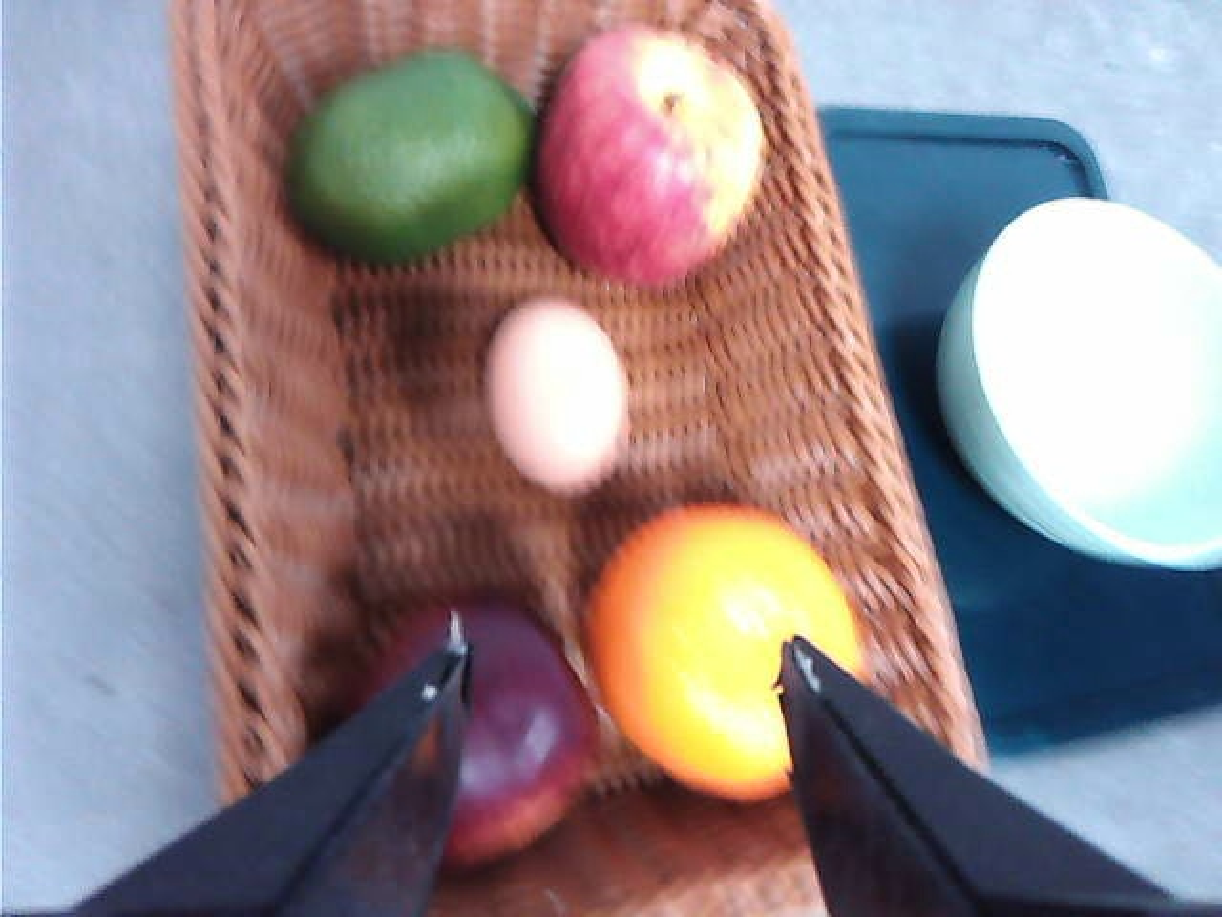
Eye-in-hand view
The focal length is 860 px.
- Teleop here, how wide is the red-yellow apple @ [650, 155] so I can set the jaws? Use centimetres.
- 7.0 cm, roughly.
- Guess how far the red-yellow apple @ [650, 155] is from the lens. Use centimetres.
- 25.6 cm from the camera.
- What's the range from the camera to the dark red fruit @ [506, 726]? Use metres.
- 0.207 m or so.
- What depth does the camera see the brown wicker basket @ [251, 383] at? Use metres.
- Depth: 0.221 m.
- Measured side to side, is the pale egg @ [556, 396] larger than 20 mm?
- Yes.
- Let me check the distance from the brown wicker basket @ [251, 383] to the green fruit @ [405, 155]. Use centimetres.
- approx 8.0 cm
